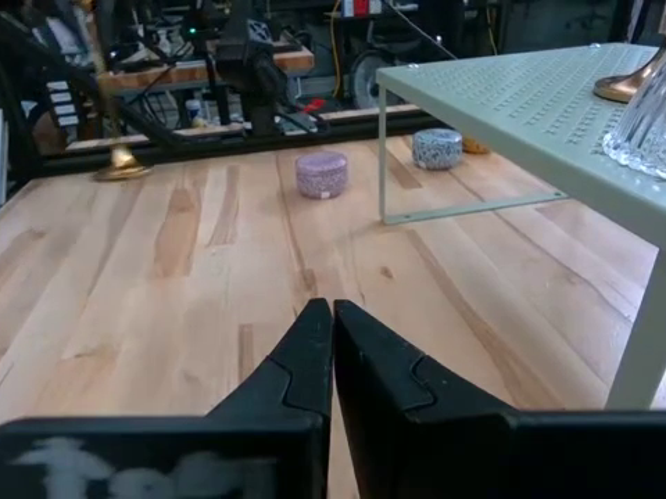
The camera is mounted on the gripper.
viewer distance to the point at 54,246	457mm
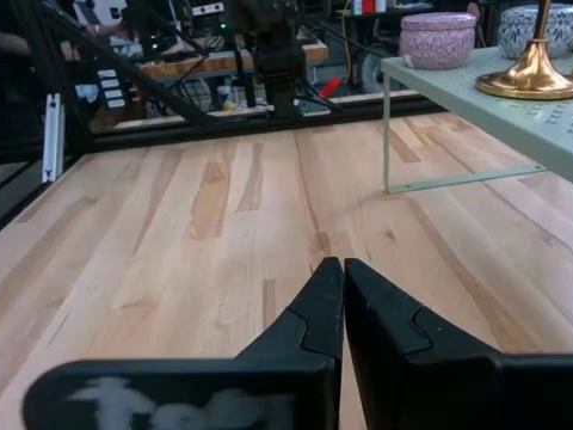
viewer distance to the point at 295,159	571mm
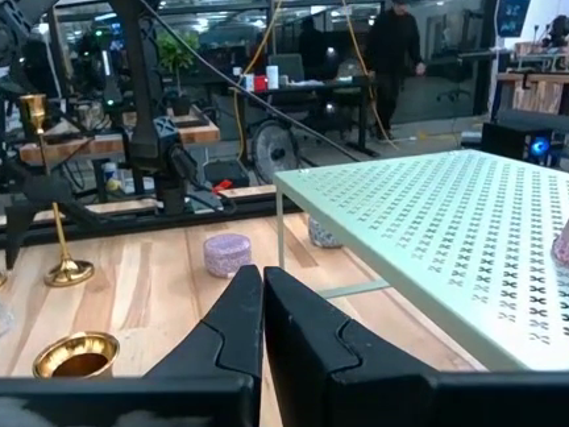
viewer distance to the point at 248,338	69mm
